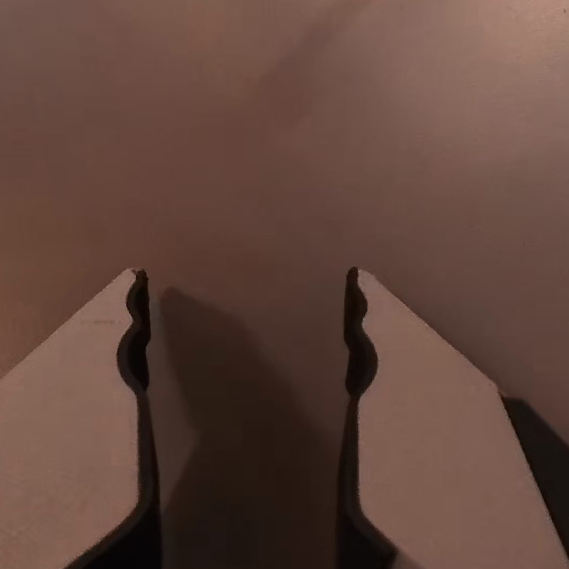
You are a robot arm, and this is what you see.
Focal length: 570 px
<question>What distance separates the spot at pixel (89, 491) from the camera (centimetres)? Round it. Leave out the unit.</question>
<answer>7</answer>
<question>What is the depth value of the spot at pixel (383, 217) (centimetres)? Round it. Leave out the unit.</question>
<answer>17</answer>
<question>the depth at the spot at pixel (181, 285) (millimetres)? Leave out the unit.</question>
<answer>162</answer>
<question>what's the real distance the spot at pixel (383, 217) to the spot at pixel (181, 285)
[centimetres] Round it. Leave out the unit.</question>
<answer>6</answer>
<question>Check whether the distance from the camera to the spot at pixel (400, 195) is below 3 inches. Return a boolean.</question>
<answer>false</answer>
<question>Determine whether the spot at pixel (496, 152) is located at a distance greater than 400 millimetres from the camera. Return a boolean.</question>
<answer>false</answer>
